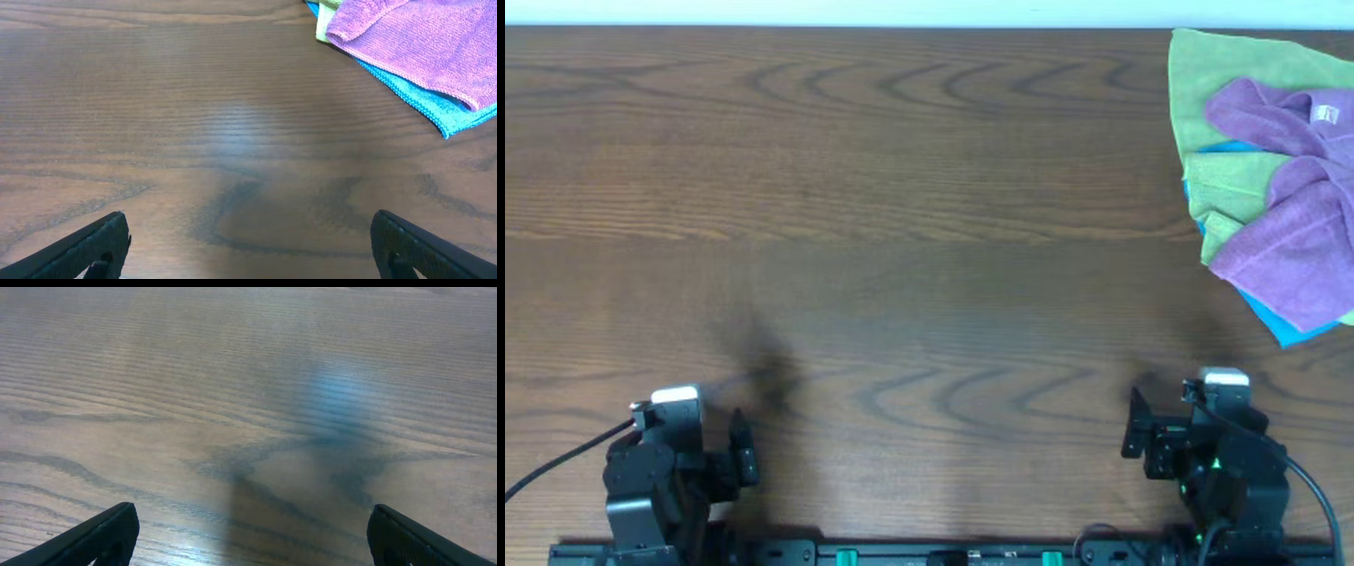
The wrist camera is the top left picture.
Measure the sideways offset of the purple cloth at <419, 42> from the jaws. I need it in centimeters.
right 14.9 cm
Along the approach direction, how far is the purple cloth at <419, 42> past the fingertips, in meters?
0.160 m
